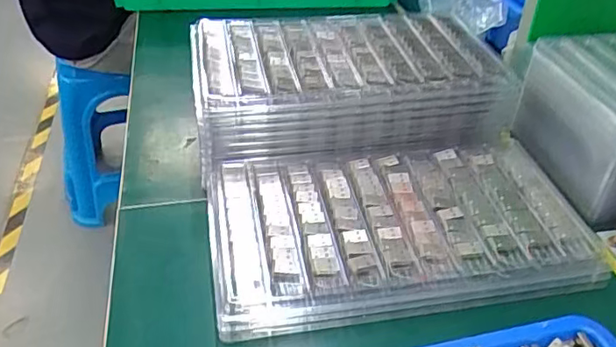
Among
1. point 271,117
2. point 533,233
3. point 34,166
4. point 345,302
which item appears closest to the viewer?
point 345,302

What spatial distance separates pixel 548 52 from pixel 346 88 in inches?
8.59

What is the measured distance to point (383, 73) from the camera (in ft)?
1.720

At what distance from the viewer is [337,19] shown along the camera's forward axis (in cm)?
60.1

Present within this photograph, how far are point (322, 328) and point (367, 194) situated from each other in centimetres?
12.5

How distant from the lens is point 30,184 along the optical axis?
1.805 meters

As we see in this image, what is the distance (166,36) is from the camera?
0.803m

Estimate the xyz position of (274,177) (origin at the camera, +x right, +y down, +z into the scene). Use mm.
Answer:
(-29, 3, 498)

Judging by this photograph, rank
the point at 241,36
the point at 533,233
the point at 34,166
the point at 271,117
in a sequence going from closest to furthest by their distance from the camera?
the point at 533,233 < the point at 271,117 < the point at 241,36 < the point at 34,166

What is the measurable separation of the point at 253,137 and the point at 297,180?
56mm

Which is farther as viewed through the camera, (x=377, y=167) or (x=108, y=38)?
(x=108, y=38)

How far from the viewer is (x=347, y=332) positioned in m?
0.410

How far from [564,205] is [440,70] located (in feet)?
0.526

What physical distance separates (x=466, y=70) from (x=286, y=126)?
0.585 feet

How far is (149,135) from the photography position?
2.047ft

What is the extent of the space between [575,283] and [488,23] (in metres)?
0.356

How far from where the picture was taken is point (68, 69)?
1.364 metres

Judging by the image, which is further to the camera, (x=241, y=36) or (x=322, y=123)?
(x=241, y=36)

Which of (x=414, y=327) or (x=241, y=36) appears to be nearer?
(x=414, y=327)

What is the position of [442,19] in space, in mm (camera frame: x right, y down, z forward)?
(147, -168, 620)

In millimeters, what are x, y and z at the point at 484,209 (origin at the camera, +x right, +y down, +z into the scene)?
(145, 30, 469)

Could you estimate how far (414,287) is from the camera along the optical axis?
41.1 cm

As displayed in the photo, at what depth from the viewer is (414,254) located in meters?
0.430
